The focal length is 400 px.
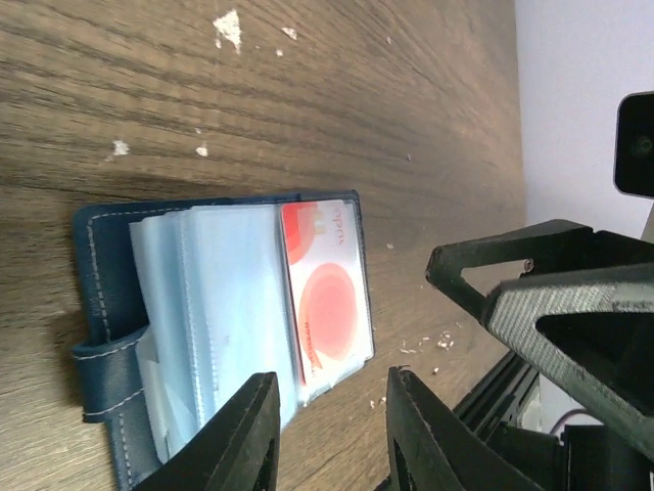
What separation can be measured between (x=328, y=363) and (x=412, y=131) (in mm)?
201

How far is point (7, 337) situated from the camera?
0.107 m

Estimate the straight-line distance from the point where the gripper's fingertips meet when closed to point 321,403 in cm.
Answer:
13.0

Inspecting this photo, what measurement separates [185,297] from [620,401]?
14.3 centimetres

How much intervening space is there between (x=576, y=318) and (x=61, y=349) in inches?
7.63

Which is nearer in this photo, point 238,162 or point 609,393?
point 609,393

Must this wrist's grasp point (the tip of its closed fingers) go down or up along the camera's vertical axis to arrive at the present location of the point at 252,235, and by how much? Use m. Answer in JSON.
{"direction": "up", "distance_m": 0.040}

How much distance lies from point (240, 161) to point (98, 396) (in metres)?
0.105

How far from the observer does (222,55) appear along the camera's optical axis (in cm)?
16.9

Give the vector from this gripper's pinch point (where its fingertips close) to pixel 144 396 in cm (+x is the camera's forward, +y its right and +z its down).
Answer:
(3.1, -6.0, 1.2)

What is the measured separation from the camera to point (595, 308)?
12.1cm

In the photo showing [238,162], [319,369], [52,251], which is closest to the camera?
[52,251]

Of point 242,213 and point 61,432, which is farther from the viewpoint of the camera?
point 242,213

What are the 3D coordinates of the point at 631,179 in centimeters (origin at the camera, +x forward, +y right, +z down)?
(17.5, 13.3, -3.1)

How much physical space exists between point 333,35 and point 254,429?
23.0 cm

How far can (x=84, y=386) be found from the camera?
115 millimetres

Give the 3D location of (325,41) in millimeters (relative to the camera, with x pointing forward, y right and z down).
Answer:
(229, -3, -119)

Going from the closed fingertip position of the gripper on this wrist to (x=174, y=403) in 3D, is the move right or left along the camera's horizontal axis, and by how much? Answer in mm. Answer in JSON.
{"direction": "left", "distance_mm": 50}

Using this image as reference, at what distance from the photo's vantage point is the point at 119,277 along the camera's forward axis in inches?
5.02

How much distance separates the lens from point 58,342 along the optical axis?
0.384 feet

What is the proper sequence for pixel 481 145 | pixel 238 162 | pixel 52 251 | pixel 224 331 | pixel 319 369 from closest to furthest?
pixel 52 251 → pixel 224 331 → pixel 238 162 → pixel 319 369 → pixel 481 145

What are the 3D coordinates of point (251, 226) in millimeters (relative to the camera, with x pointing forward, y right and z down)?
(157, -31, -9)

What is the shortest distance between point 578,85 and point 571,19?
11.1cm

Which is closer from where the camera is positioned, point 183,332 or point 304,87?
point 183,332

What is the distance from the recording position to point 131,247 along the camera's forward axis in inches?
5.15

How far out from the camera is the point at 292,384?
180 mm

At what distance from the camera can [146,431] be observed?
5.14 inches
